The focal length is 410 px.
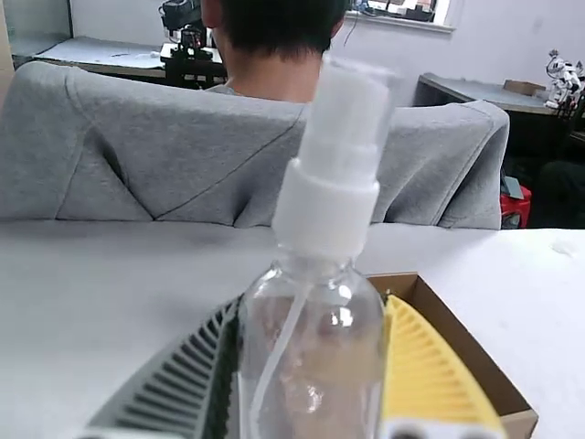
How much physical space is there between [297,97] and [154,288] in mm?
262

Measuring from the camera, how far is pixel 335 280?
0.347 feet

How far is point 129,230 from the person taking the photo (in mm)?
480

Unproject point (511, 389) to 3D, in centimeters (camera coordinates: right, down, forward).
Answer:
(14.5, 11.3, 27.7)

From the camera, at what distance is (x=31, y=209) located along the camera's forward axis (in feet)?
1.42

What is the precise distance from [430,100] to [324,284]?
99.71 inches

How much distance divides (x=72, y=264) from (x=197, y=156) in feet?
0.58

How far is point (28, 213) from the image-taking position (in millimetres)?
439

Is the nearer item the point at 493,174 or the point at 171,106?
the point at 171,106

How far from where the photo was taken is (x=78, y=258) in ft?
1.40

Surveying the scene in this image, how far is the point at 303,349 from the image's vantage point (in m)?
0.10

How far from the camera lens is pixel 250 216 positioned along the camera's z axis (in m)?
0.48

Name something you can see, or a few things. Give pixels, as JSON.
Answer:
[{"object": "clear bottle", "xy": [311, 375]}]

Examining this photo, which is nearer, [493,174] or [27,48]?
[493,174]

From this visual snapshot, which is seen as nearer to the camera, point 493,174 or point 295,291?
point 295,291

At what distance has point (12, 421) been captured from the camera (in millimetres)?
269

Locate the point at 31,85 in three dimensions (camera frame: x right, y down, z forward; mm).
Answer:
(-197, -101, 310)

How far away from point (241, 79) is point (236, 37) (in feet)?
0.14
